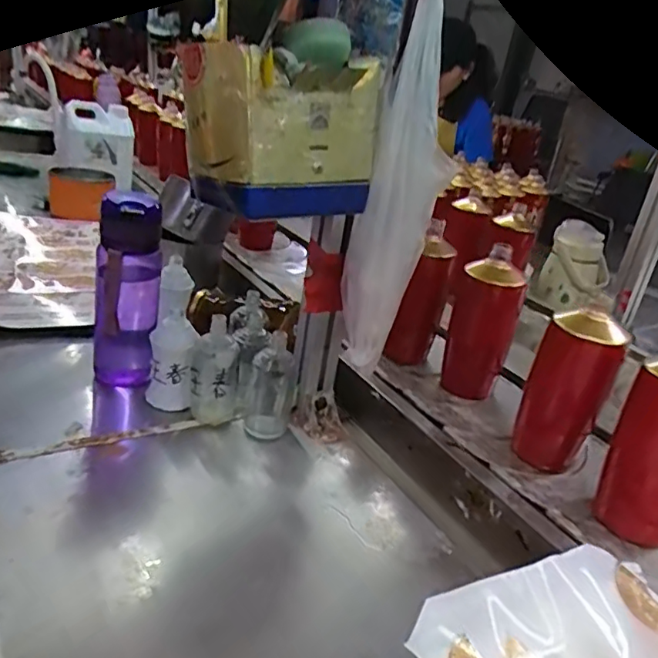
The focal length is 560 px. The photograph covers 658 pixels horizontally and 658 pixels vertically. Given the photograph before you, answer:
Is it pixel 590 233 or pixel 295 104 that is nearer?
pixel 295 104

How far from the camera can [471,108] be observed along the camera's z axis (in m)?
1.915

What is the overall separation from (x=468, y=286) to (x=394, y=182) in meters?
0.261

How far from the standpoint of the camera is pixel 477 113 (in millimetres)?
1924

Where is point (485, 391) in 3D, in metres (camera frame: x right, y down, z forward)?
(0.208, 0.084, 0.745)

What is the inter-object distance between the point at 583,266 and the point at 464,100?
3.439 feet

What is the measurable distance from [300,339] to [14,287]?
0.462 metres

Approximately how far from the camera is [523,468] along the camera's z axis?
2.048 feet

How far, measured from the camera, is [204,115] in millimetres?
479

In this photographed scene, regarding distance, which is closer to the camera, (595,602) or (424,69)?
(595,602)

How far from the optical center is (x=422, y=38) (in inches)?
18.35

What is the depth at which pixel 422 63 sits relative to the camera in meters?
0.471

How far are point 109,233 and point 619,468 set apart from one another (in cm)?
57.0

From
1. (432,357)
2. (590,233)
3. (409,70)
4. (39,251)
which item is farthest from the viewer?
(590,233)

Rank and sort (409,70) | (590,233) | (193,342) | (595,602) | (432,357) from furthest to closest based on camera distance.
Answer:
(590,233), (432,357), (193,342), (409,70), (595,602)

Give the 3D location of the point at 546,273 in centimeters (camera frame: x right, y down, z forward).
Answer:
(42.8, -11.0, 110.1)

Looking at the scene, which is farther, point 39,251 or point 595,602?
point 39,251

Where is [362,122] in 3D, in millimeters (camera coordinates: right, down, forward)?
(30, -187, 506)

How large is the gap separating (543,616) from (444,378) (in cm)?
37.8

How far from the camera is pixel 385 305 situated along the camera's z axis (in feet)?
1.683

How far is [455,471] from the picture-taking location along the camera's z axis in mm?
595

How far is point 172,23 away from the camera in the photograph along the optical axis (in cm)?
242.7

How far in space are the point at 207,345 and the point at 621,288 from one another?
30.57 inches
